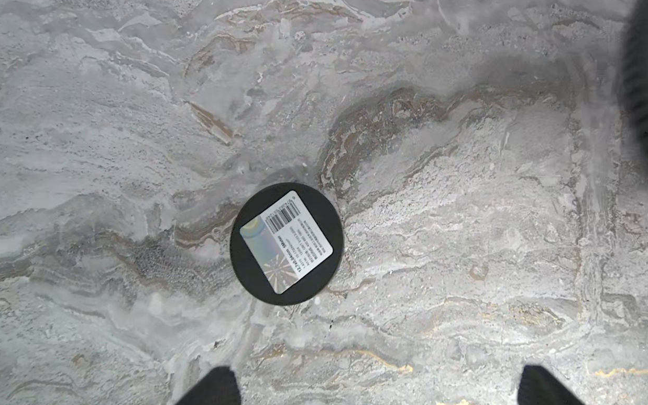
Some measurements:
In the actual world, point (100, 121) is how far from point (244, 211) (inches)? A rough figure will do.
6
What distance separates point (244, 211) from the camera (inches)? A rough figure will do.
11
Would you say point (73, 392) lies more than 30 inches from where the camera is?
no
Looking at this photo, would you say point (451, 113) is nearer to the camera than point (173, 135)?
yes
